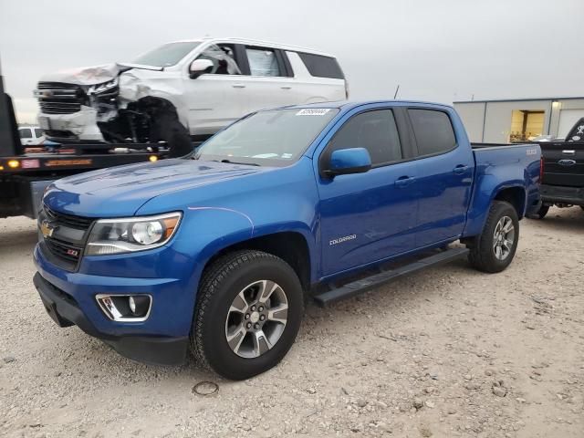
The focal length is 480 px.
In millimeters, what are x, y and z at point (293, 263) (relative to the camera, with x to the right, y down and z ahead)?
(10, 314, 3373)

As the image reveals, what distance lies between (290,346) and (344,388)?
468 mm

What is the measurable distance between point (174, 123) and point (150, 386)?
15.3 feet

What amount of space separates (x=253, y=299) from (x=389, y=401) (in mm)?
1016

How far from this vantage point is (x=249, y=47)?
25.3ft

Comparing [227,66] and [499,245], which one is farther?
[227,66]

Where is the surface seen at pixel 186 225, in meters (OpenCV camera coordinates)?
(-0.58, 0.04, 2.62)

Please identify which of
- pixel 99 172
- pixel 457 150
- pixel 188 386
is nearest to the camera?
pixel 188 386

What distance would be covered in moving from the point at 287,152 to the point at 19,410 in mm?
2322

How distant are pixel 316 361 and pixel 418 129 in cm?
227

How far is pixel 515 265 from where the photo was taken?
555cm

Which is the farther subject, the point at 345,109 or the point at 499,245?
the point at 499,245

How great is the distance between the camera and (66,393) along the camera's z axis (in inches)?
114

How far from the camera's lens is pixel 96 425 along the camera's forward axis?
261 cm

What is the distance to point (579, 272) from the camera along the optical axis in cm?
530

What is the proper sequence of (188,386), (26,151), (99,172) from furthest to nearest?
(26,151)
(99,172)
(188,386)

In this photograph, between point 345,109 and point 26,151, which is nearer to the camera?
point 345,109

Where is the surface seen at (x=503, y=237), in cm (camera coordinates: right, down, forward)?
(231, 20, 519)

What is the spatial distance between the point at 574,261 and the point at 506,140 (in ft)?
98.9

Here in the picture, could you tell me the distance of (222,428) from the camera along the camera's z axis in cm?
257

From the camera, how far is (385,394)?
2883mm

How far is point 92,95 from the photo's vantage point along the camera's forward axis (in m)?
6.25

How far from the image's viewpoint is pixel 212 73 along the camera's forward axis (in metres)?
7.33
